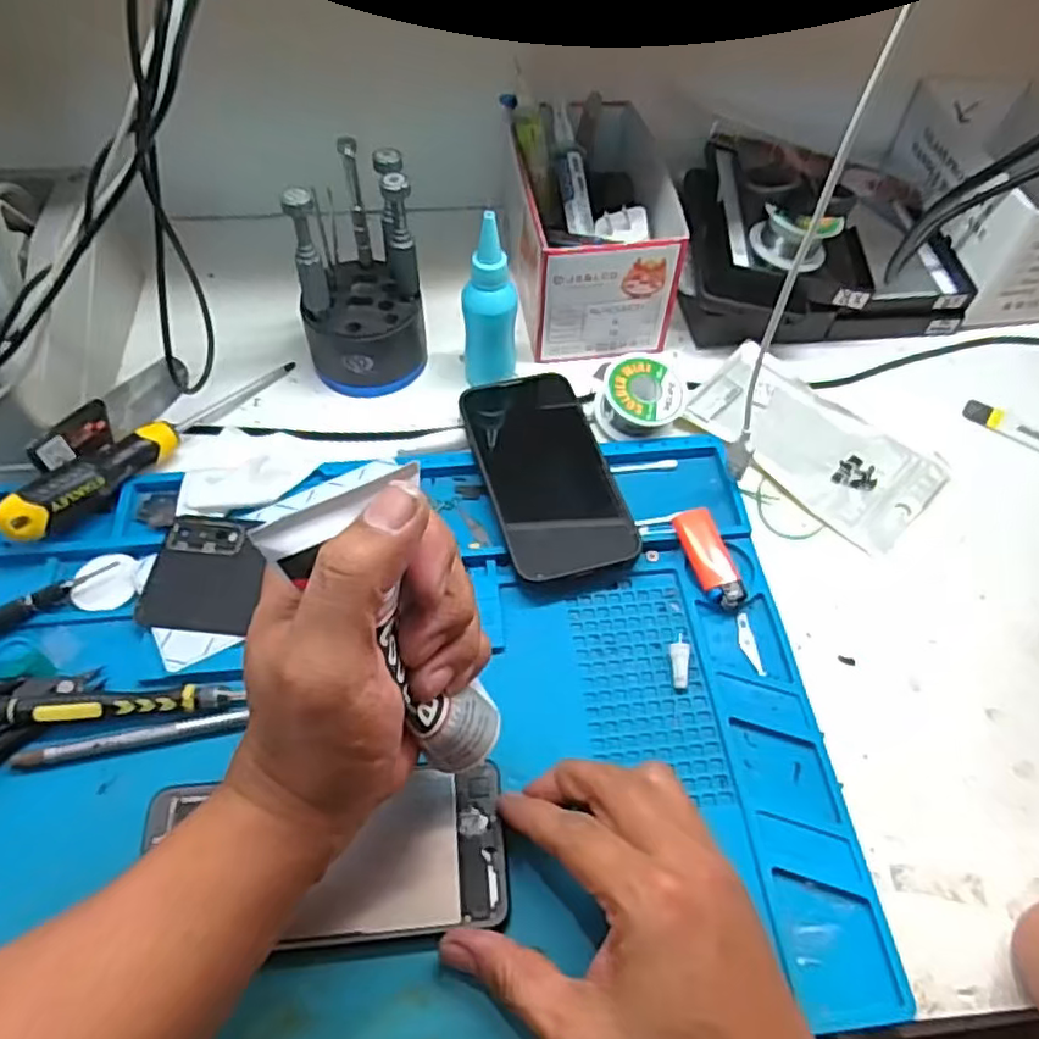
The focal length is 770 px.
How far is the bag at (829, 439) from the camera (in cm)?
49.2
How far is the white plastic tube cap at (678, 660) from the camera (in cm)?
39.1
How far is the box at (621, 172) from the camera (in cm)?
54.2
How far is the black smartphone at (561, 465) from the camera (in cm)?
45.7
